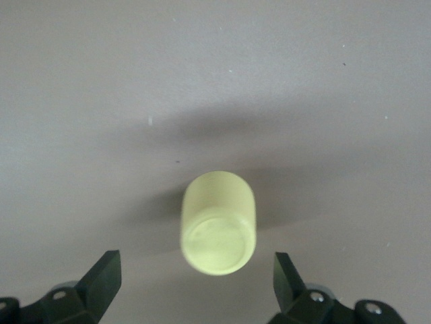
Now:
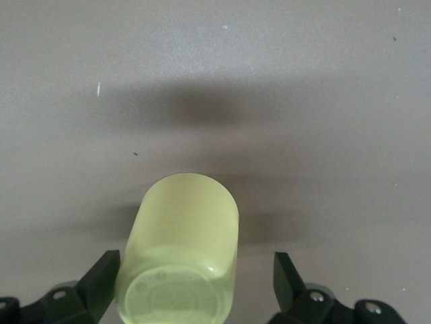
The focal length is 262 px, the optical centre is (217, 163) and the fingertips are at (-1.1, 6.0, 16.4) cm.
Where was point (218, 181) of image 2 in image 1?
[239, 176]
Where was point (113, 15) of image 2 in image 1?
[155, 72]
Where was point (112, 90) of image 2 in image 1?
[159, 120]
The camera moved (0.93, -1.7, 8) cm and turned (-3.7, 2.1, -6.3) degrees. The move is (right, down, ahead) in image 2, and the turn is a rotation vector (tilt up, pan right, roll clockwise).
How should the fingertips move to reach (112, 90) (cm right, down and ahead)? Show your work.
In image 1: (159, 120)
Lens distortion: small
With the camera's turn undone = (159, 120) rotated by (3.7, -2.1, 6.3) degrees = (154, 95)
Parallax in x = 154 - 112 = 42 px
Pixels from centre = 154 - 217 = -63 px
Depth = (focal length * move right - pixels from centre * move ahead) / parallax = (262 * 0.93 - (-63) * 8) / 42 = (243.66 - (-504)) / 42 = 747.66 / 42 = 17.8 cm
Right of the camera = (x - centre x) * depth / focal length = (112 - 217) * 17.8 / 262 = -7.1 cm
Down from the camera = (y - centre y) * depth / focal length = (90 - 163) * 17.8 / 262 = -5.0 cm
Offset = (right, down, depth) - fingertips = (-7.1, -5.0, 17.8) - (-1.1, 6.0, 16.4) = (-6.0, -11.0, 1.4) cm
Between the fingers? no
